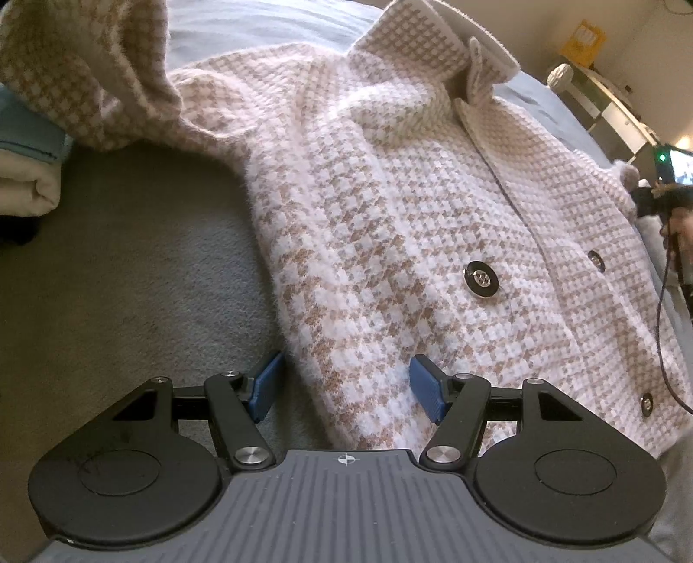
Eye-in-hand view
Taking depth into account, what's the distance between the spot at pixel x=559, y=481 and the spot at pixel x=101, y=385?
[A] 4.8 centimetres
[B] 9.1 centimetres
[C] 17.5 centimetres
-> [C] 17.5 centimetres
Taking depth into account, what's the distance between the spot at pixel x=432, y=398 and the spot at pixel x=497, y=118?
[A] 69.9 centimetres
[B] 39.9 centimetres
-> [B] 39.9 centimetres
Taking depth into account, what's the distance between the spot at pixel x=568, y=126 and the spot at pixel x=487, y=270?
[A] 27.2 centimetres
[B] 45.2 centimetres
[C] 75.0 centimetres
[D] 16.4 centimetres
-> [C] 75.0 centimetres
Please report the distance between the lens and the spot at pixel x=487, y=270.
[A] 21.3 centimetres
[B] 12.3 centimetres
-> [A] 21.3 centimetres
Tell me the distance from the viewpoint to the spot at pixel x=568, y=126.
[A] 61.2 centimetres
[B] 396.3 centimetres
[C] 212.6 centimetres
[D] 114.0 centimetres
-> [A] 61.2 centimetres
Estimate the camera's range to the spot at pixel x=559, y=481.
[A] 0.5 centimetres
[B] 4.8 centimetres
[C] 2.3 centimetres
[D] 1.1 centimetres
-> [B] 4.8 centimetres
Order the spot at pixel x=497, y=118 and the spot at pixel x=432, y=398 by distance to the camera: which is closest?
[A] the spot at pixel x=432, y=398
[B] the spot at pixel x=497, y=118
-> [A] the spot at pixel x=432, y=398
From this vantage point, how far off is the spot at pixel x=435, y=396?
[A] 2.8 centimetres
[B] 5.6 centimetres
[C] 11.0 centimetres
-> [C] 11.0 centimetres
